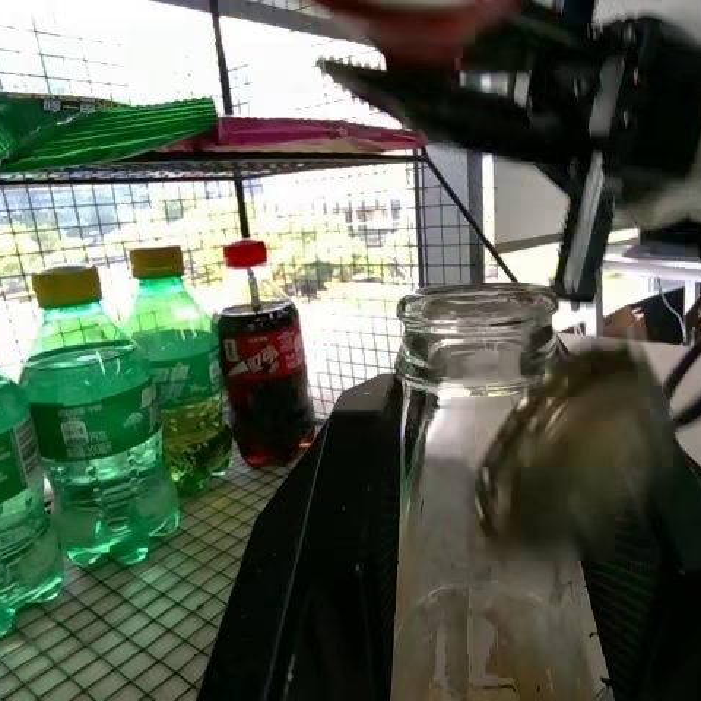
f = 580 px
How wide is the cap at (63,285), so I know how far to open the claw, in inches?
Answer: 0.7
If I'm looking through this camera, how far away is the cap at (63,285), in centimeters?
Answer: 28.4
